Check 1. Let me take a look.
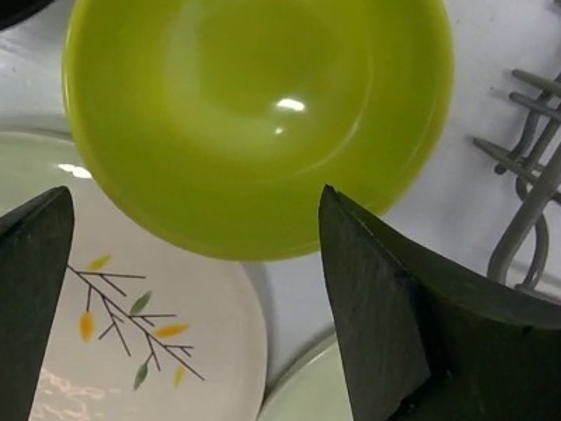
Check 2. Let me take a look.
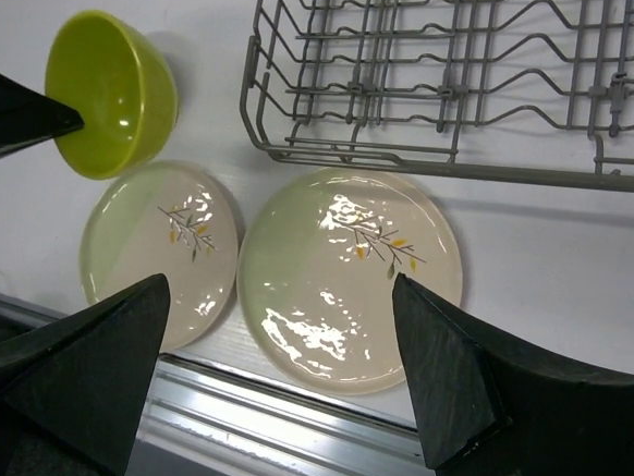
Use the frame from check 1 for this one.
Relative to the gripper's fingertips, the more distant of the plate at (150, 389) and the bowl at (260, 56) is the plate.
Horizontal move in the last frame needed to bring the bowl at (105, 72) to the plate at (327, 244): right.
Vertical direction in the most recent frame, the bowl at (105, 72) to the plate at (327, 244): down.
